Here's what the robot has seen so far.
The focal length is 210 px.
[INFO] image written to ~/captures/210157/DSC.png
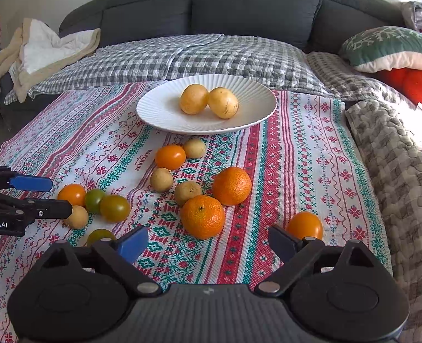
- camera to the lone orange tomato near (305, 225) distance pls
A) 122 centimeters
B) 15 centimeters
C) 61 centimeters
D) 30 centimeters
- B
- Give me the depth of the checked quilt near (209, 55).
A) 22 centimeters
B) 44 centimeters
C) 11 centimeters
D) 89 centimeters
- B
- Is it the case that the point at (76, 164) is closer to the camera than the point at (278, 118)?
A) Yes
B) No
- A
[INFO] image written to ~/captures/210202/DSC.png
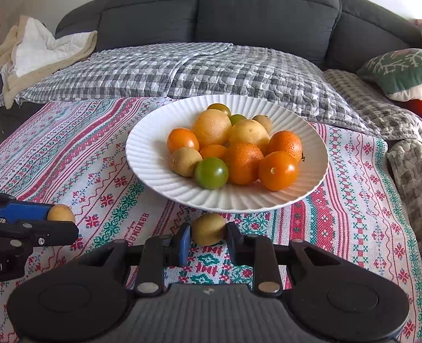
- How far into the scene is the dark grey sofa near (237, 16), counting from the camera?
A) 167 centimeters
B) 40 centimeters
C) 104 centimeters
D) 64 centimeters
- D
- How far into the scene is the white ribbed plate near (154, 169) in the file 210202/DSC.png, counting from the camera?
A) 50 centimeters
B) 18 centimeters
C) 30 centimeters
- B
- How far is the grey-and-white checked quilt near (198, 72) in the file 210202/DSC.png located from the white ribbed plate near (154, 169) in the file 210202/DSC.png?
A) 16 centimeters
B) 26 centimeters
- B
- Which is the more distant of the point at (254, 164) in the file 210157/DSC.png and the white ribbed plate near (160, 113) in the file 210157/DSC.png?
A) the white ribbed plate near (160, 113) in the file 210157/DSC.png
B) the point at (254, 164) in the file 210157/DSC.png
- A
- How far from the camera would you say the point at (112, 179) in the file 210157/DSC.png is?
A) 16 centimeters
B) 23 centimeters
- B
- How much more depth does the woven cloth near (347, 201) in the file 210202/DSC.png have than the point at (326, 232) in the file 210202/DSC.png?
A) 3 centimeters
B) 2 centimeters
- A
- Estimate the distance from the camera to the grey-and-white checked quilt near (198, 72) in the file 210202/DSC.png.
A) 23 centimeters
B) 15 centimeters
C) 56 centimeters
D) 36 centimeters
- D
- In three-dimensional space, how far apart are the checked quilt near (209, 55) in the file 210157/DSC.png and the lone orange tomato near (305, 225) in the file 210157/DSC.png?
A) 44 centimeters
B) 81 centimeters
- A
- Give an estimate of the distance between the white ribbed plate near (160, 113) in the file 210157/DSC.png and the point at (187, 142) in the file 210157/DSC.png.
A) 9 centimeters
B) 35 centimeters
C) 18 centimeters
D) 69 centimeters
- A
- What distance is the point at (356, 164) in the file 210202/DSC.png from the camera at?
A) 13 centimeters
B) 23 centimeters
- B
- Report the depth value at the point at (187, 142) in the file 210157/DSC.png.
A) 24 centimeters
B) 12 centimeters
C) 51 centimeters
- A
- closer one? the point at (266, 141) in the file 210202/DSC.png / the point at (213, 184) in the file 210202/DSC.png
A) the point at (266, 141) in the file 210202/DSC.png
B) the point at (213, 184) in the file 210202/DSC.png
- B
